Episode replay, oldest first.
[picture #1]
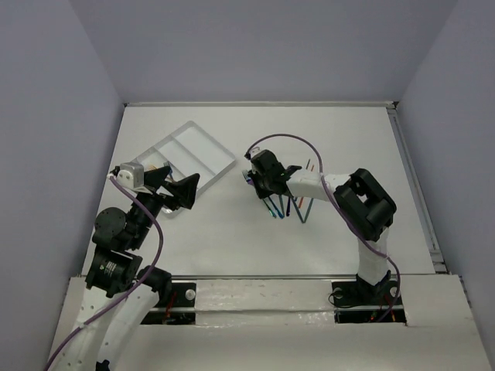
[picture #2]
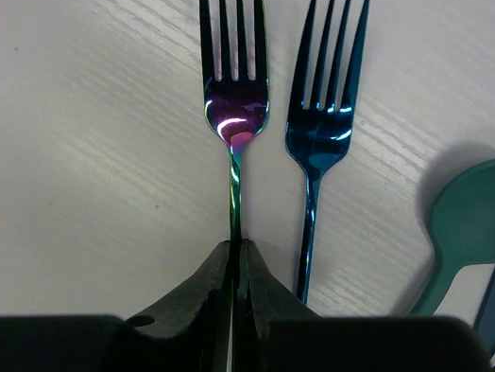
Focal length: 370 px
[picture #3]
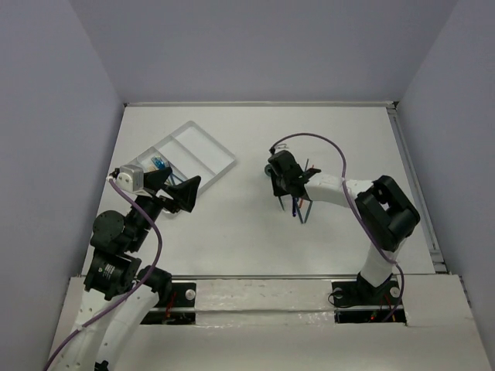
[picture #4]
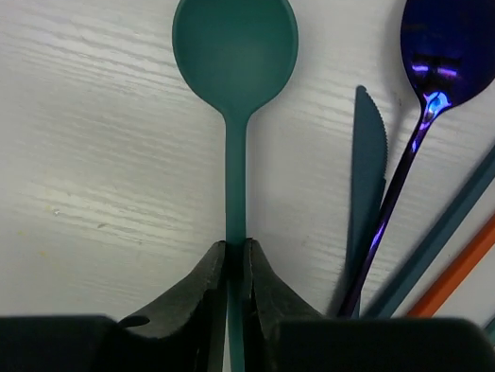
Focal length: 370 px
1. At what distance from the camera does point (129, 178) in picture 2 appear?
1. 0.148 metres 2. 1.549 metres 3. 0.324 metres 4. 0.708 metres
1.
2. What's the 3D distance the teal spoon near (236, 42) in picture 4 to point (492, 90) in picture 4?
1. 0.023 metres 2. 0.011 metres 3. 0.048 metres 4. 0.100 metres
4.
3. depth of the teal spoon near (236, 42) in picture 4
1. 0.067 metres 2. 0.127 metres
2.
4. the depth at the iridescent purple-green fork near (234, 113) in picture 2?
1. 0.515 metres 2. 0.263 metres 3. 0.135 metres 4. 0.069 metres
3.
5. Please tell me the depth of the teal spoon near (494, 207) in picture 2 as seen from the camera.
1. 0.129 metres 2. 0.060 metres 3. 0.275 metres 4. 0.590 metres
1.
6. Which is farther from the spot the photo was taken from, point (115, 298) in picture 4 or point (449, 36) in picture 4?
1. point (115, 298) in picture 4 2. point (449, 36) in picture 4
1.
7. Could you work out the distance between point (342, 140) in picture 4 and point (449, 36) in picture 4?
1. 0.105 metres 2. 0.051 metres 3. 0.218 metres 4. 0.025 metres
2.
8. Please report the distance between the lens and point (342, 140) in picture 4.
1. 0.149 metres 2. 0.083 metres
1.
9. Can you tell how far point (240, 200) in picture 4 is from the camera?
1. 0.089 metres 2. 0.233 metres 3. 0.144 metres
3.
